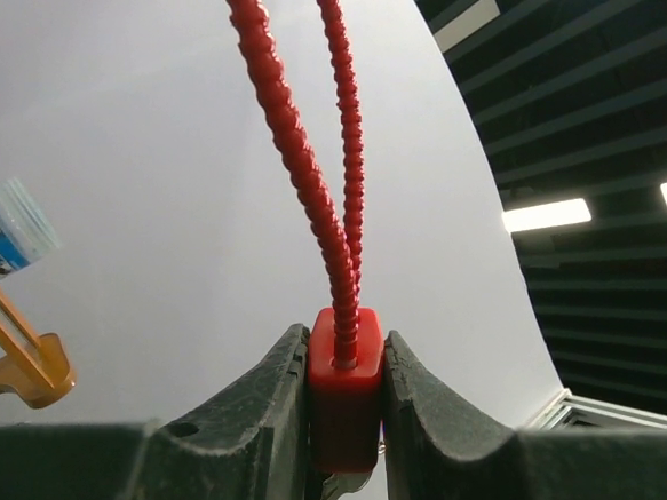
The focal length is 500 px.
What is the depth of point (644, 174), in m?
2.026
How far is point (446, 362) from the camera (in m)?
0.807
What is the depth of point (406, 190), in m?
0.749
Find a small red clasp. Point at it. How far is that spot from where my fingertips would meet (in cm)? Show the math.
Where the fingertips would meet: pixel (345, 338), depth ≈ 14.9 cm
Small red clasp: pixel (343, 389), depth ≈ 11.5 cm
Ahead = object depth - fingertip depth = 11.5 - 14.9 = -3.4 cm
Right of the fingertips ≈ 0.0 cm
Down from the fingertips ≈ 0.8 cm
Distance = sqrt(ahead^2 + right^2 + down^2) = sqrt((-3.4)^2 + 0.0^2 + 0.8^2) = 3.5 cm
